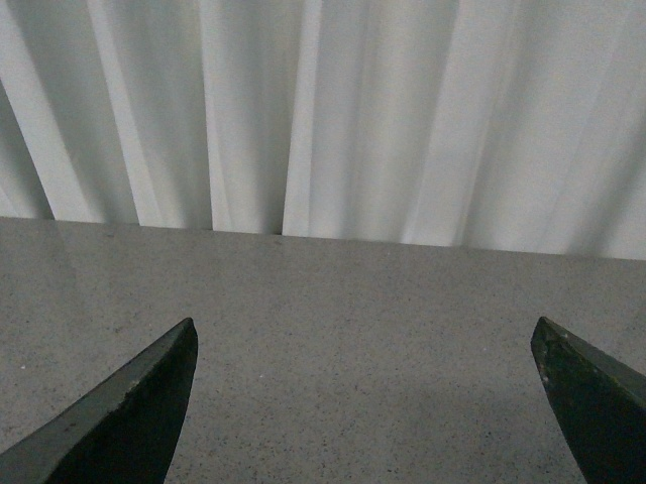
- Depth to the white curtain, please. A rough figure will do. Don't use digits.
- Five hundred seventy millimetres.
